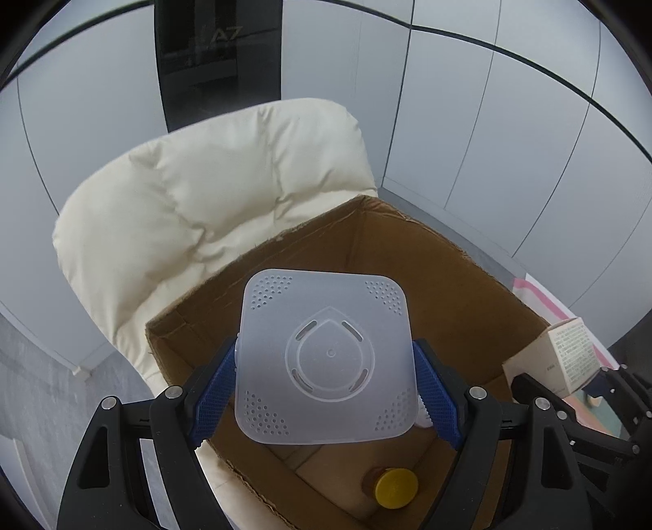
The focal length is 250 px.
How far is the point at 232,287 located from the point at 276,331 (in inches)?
5.28

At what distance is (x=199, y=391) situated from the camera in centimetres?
7.0

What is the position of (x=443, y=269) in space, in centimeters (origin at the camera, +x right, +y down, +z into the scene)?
(13.6, -0.8, 26.4)

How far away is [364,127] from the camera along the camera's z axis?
103.4 cm

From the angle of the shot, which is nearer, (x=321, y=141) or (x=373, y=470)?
(x=373, y=470)

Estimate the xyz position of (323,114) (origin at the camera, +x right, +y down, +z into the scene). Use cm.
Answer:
(-0.2, -26.5, 34.9)

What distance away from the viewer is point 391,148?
4.194ft

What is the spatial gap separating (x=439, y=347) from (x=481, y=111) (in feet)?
3.61

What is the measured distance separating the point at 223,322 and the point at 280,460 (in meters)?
0.20

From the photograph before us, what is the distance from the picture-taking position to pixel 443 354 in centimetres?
33.3

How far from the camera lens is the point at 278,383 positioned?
0.306 ft

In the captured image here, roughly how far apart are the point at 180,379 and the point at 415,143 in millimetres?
1403

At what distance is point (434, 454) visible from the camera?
0.836 ft

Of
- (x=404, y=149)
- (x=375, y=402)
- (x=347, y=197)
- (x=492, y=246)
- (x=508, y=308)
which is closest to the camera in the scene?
(x=375, y=402)

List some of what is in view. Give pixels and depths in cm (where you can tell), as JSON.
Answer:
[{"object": "cream padded armchair", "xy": [204, 204], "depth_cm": 29.6}, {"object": "open cardboard box", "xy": [408, 249], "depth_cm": 28.7}, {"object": "carton", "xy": [567, 355]}, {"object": "translucent white square plastic container", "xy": [326, 359], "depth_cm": 10.0}, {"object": "yellow-lidded jar", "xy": [395, 493]}]

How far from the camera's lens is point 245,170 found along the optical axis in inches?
12.63

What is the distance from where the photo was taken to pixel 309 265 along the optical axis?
304mm

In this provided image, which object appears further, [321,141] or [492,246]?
[492,246]
